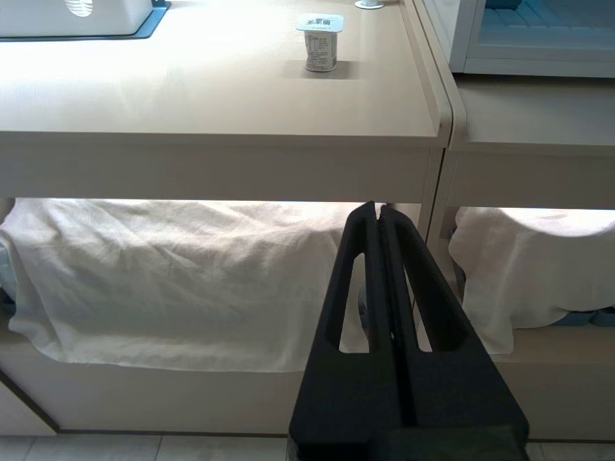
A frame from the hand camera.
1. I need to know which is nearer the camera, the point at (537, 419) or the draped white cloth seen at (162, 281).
draped white cloth seen at (162, 281)
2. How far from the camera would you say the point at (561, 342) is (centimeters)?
84.1
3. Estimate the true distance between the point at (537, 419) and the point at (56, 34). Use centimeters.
122.8
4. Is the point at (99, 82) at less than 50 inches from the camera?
yes
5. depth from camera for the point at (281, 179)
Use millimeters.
546
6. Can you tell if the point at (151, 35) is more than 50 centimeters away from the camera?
yes
